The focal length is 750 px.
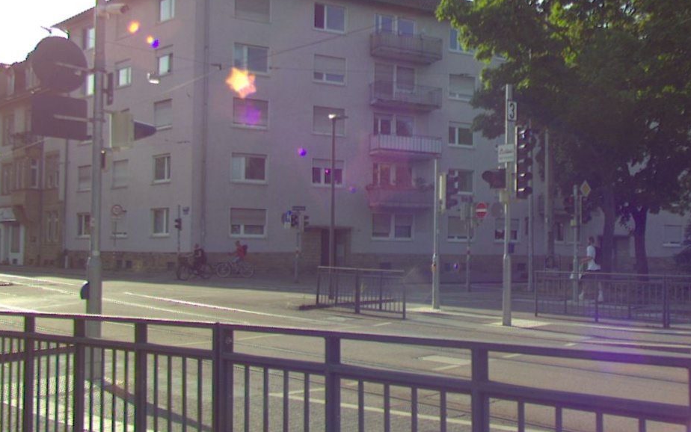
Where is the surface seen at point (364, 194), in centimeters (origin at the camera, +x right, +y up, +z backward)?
(116, 117, -4315)

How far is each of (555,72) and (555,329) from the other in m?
9.02

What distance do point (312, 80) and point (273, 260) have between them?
10087 millimetres

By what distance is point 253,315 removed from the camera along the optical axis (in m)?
18.2

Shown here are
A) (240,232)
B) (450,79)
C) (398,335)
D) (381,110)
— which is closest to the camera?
(398,335)

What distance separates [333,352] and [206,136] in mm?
29438

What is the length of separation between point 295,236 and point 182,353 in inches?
1178

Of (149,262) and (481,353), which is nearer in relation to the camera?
(481,353)

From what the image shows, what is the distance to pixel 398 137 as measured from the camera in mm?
49977

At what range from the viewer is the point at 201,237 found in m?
39.1

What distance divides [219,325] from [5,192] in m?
47.0

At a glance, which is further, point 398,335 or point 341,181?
point 341,181

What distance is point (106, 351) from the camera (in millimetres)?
11814

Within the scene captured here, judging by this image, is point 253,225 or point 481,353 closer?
point 481,353

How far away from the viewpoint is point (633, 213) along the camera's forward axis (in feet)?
91.5

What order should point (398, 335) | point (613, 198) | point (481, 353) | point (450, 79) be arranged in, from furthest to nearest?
point (450, 79)
point (613, 198)
point (398, 335)
point (481, 353)

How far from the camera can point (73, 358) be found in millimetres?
10285

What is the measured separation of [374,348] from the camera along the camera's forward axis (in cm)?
1197

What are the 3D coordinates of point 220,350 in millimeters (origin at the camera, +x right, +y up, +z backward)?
(-1951, -2076, -11985)

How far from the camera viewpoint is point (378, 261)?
43.4m

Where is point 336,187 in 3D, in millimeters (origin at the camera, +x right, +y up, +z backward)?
(-447, 1545, -43066)

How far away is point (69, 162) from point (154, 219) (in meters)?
10.5

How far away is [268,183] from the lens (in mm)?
40855
